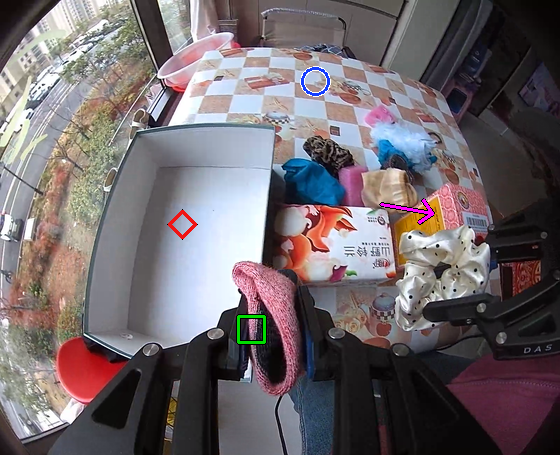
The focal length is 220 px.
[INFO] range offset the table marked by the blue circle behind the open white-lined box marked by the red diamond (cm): 10.9
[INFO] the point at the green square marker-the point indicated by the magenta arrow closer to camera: point at the green square marker
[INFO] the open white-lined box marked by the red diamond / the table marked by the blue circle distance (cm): 44.2
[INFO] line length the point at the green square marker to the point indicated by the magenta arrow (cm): 24.1
